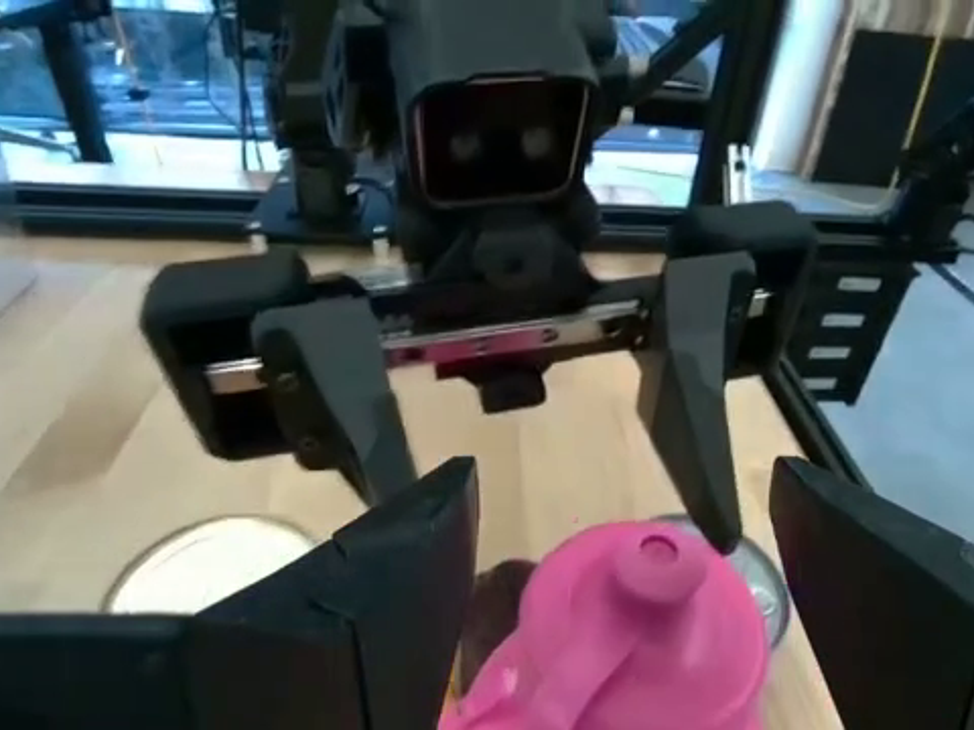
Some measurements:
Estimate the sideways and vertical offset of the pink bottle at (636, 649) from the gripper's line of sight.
0.4 centimeters to the right, then 3.1 centimeters down
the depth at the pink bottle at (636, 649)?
~11.7 centimeters
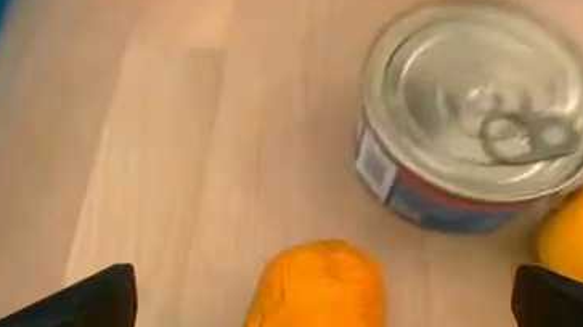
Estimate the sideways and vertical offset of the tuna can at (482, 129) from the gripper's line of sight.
6.5 centimeters to the right, then 1.5 centimeters up
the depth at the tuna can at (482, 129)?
~18.6 centimeters
